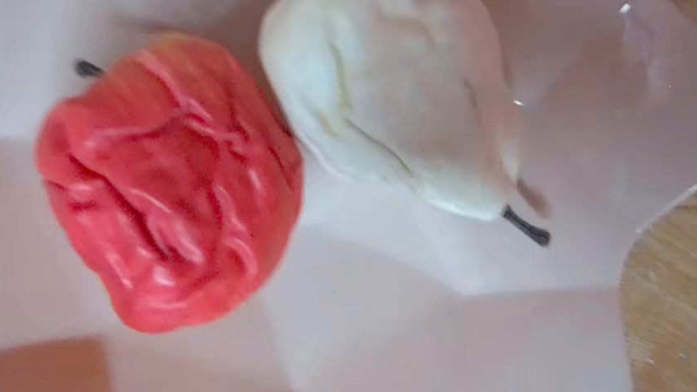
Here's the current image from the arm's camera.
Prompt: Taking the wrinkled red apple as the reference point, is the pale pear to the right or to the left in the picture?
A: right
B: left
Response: A: right

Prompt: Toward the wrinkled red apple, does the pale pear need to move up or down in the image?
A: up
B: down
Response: B: down

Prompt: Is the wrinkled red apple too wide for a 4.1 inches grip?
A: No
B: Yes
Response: A: No

